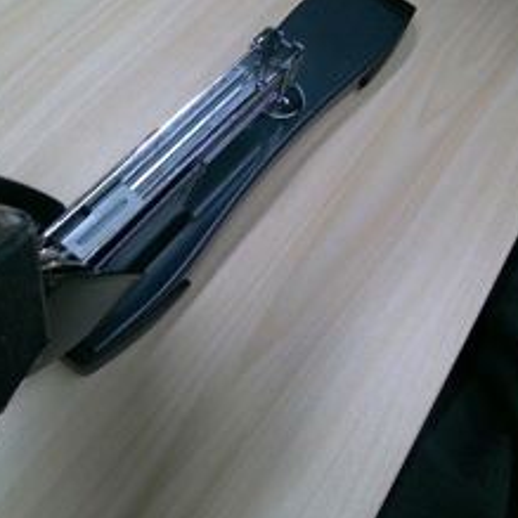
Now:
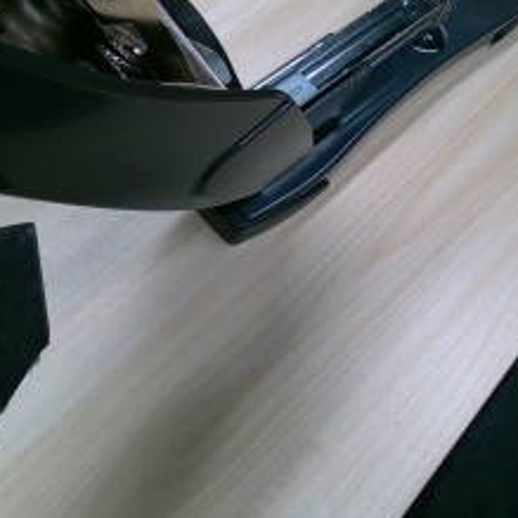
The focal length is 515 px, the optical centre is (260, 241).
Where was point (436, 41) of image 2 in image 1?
[292, 103]
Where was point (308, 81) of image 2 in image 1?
[133, 192]
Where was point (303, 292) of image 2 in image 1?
[171, 416]
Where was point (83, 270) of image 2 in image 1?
out of view
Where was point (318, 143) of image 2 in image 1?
[169, 243]
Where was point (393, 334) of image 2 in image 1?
[276, 446]
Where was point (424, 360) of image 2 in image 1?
[312, 470]
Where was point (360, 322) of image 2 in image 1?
[238, 440]
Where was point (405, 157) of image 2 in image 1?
[275, 235]
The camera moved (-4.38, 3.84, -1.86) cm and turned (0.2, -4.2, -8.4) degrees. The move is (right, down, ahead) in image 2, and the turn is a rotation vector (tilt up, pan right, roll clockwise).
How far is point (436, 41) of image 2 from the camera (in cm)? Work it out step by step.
In image 1: (292, 103)
Lens distortion: small
Without the rotation = (292, 103) rotated by (-0.2, 4.2, 8.4) degrees = (350, 113)
Disparity in x = 350 - 436 = -86 px
Pixels from centre = 350 - 260 = 90 px
Depth = (focal length * move right - pixels from centre * move ahead) / disparity = (515 * (-4.38) - 90 * (-1.86)) / (-86) = (-2255.7 - (-167.4)) / (-86) = -2088.3 / (-86) = 24.3 cm
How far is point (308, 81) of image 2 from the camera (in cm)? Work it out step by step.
In image 1: (133, 192)
Lens distortion: small
Without the rotation = (133, 192) rotated by (-0.2, 4.2, 8.4) degrees = (181, 179)
Disparity in x = 181 - 308 = -127 px
Pixels from centre = 181 - 260 = -79 px
Depth = (focal length * move right - pixels from centre * move ahead) / disparity = (515 * (-4.38) - (-79) * (-1.86)) / (-127) = (-2255.7 - 146.94) / (-127) = -2402.64 / (-127) = 18.9 cm
